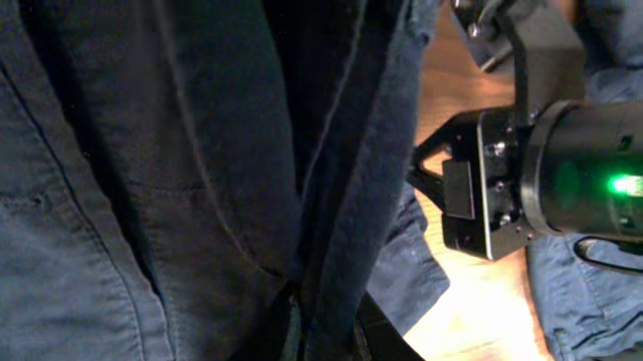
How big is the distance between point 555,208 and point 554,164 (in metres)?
0.018

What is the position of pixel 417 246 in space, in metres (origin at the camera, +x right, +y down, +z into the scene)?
(0.080, 0.055, 0.278)

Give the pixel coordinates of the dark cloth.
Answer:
(201,181)

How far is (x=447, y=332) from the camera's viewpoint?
30.9 cm

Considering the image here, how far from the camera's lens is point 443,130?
182mm

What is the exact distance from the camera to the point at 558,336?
368 millimetres

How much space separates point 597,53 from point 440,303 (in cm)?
28.5

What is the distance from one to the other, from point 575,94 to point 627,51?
0.213 metres

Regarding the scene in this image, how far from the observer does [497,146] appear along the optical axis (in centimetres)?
13.8

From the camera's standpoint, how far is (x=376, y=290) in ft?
0.873

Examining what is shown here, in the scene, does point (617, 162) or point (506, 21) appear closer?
point (617, 162)

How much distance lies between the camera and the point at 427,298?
0.291 metres

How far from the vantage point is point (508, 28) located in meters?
0.142

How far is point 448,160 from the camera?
15.0 cm

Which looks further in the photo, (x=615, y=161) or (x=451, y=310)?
(x=451, y=310)

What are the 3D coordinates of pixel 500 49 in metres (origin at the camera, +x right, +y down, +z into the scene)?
(0.083, -0.062, 0.152)

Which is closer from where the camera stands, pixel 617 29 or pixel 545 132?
pixel 545 132

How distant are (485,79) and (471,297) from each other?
0.207 metres
